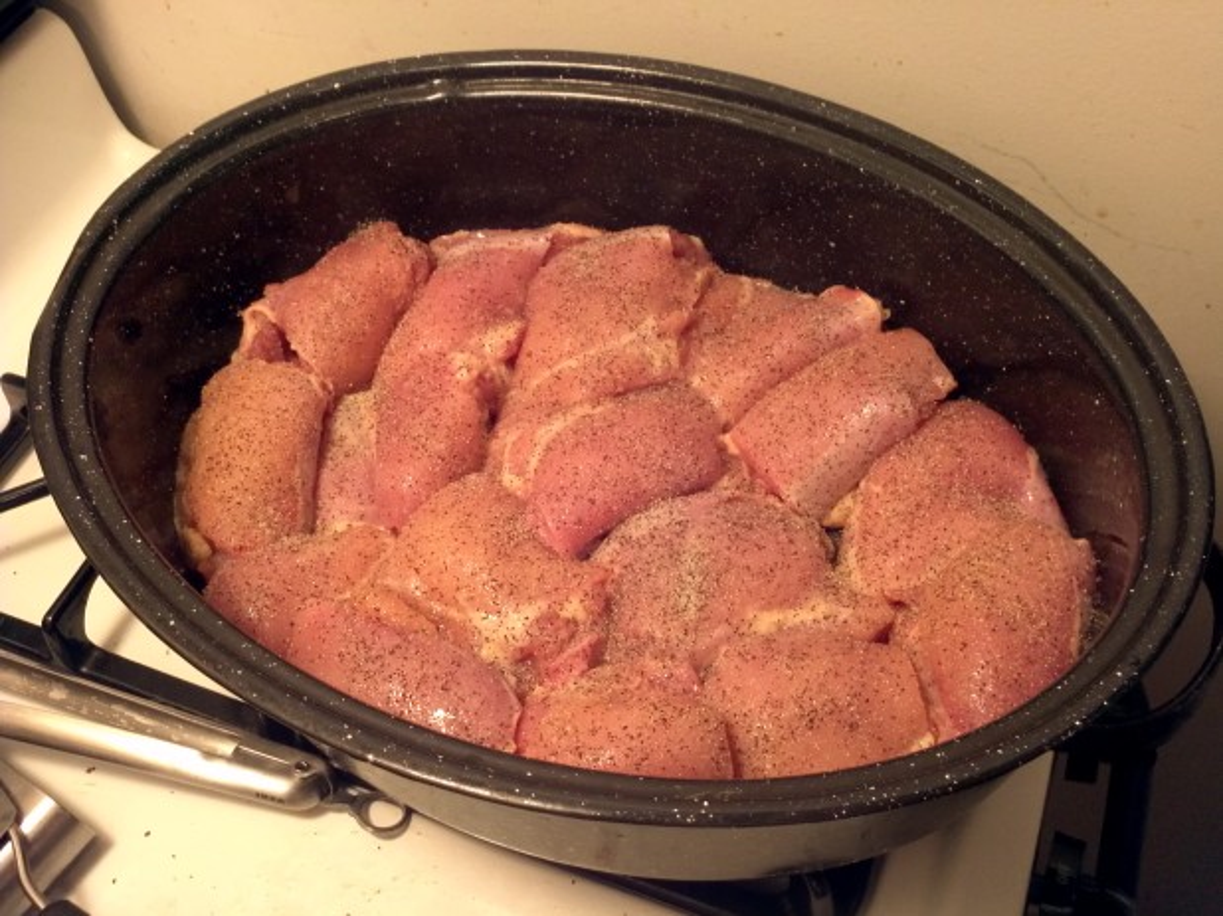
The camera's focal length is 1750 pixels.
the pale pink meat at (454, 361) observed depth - 67.6 cm.
